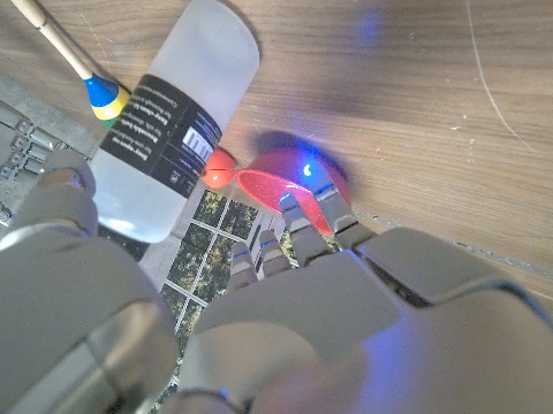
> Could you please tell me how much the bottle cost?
Sorry, I can't tell its price.
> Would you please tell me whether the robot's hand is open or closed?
The hand appears to be partly closed, with its fingers curled around a red object.
> Quick one: depth of point (497,50)?
12.6 cm
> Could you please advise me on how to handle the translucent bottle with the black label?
Please grip it gently around the middle, so that its sides aren't squeezed too hard.
